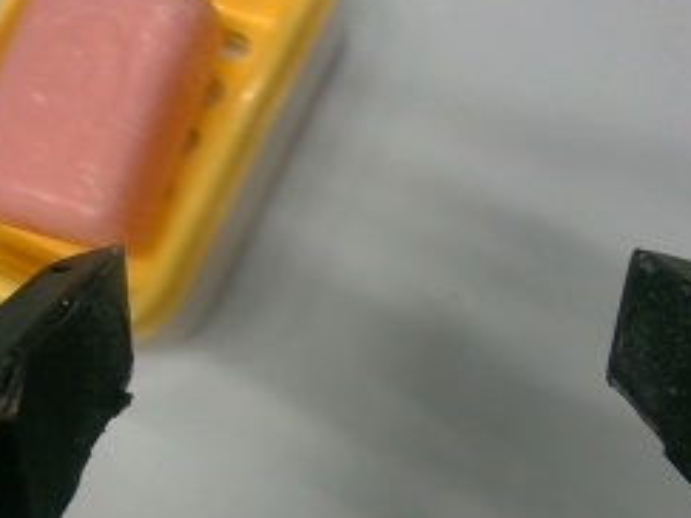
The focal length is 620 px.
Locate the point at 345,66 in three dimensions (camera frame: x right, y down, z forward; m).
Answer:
(0.000, -0.062, 0.199)

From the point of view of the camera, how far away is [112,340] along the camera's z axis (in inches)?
3.42

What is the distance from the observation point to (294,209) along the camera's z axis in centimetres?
18.8

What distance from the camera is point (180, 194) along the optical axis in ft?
0.537

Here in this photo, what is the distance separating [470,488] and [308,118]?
0.118 m

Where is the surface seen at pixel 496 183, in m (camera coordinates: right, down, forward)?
(0.044, -0.022, 0.184)

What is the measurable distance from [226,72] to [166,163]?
47 millimetres

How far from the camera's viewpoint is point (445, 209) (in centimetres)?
18.4

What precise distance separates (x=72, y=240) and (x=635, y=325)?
130 mm

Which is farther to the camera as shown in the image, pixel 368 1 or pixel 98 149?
pixel 368 1

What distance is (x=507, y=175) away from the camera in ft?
0.606

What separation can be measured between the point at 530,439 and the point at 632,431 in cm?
2.6

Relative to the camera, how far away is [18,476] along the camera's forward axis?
6.3cm

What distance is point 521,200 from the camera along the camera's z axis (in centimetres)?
18.2

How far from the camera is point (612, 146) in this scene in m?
0.184

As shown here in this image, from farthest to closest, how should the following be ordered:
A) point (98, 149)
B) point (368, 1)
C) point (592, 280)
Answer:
point (368, 1) > point (592, 280) > point (98, 149)

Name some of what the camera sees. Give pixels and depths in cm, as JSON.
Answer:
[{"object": "soap", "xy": [86, 101], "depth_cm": 15.7}]

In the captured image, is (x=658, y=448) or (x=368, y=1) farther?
(x=368, y=1)
